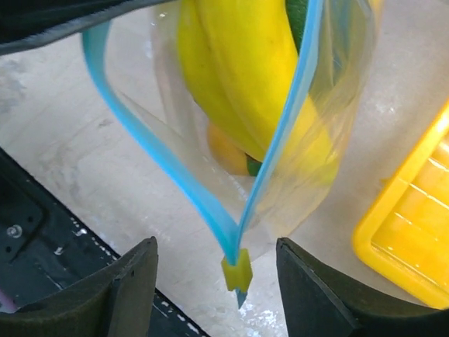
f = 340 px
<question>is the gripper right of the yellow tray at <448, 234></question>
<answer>no</answer>
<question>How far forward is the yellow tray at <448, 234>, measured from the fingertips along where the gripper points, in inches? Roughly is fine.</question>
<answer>The remaining forward travel before the fingers are even with the yellow tray at <448, 234> is 3 inches.</answer>
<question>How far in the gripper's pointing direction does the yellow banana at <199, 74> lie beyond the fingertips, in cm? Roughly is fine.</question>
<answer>Moving straight along its axis, the tool tip reaches the level of the yellow banana at <199, 74> after 6 centimetres.</answer>
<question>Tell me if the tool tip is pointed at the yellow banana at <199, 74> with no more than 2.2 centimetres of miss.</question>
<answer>no</answer>
